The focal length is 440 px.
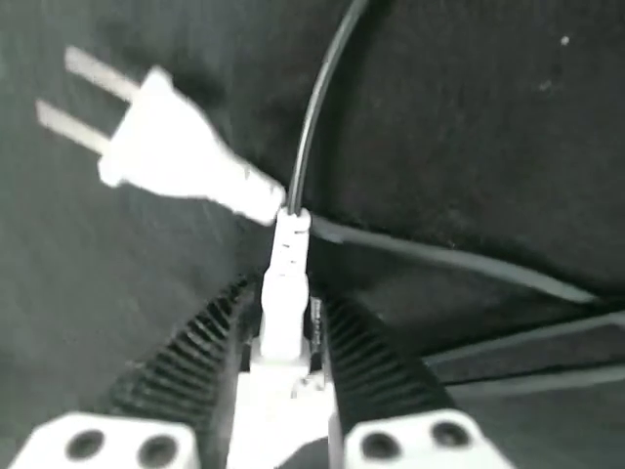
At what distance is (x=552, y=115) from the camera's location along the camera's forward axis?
9.5cm

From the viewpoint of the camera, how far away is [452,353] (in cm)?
12.7

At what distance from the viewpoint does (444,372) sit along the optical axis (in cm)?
13.1

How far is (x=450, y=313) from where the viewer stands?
0.120 metres

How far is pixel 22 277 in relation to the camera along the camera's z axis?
4.92 inches

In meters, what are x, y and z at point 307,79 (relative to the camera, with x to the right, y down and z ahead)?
(0.000, -0.032, 0.096)

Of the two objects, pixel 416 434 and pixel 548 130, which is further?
pixel 548 130

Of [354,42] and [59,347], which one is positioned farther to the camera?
[59,347]

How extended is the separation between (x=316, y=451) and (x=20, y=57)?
0.142 meters

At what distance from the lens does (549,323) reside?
120 mm

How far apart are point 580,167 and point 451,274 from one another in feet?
0.124

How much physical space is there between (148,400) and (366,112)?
0.074 meters

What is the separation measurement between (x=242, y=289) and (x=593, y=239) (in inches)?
3.46

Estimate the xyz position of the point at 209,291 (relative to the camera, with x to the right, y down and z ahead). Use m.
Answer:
(-0.027, 0.017, 0.123)

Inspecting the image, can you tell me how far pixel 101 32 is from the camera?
0.310 ft

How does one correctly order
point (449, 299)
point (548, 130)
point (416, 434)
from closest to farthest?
point (416, 434), point (548, 130), point (449, 299)

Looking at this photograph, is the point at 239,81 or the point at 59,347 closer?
the point at 239,81

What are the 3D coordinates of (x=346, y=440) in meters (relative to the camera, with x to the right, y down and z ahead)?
(0.007, 0.036, 0.076)

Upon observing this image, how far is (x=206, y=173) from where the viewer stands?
10.0 centimetres

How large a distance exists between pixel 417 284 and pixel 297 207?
0.130ft

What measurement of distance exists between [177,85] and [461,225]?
0.074 metres

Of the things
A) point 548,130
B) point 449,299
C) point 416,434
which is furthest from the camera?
point 449,299

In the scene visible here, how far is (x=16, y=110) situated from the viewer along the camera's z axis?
104 millimetres
